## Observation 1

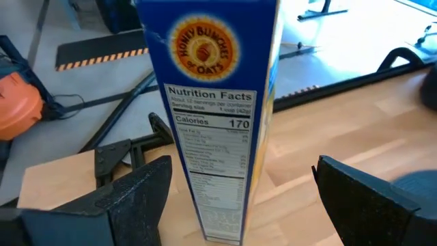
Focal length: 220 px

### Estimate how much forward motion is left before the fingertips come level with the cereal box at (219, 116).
About 0.5 in

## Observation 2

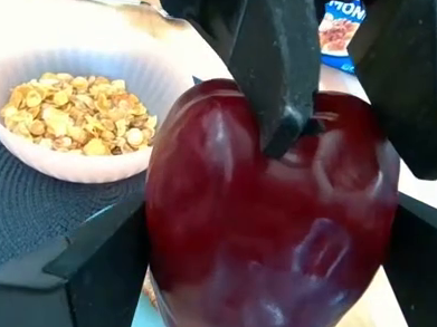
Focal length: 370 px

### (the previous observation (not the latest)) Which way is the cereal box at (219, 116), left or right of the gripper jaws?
Left

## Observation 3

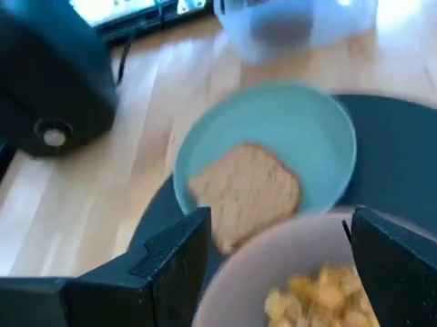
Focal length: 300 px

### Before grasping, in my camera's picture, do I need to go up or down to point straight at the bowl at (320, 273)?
Down

